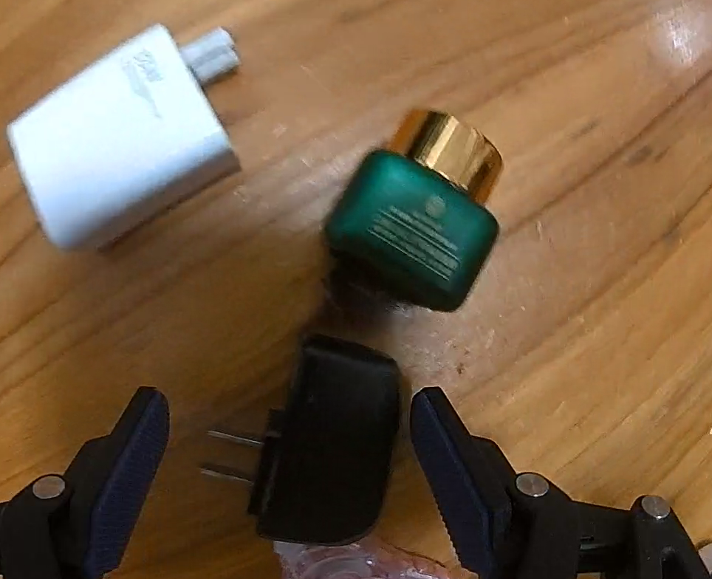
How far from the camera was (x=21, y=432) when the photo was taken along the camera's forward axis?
12.3 centimetres

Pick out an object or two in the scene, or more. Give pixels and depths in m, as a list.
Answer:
- white charger (122, 139): 0.099 m
- wooden table (617, 154): 0.142 m
- black plug adapter (329, 443): 0.110 m
- gold cap (453, 152): 0.102 m

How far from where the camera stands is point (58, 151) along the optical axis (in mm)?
97

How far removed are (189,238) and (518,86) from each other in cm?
12.0

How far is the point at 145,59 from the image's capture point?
0.324ft

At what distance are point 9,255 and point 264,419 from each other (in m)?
0.103

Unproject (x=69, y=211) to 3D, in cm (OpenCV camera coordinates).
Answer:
(-7.3, -2.0, 9.8)

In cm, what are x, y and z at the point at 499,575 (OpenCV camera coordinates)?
(2.7, 5.0, 6.6)

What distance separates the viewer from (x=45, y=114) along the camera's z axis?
0.096 metres

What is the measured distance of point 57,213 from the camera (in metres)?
0.098

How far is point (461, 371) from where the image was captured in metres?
0.138

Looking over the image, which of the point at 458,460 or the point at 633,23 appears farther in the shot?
the point at 633,23

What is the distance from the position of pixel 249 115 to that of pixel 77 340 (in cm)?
9.0

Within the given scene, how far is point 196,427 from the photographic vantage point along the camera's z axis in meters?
0.130

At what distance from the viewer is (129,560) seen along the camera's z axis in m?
0.128

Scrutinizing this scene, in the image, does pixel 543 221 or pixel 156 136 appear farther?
pixel 543 221

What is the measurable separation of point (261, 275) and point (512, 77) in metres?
0.107
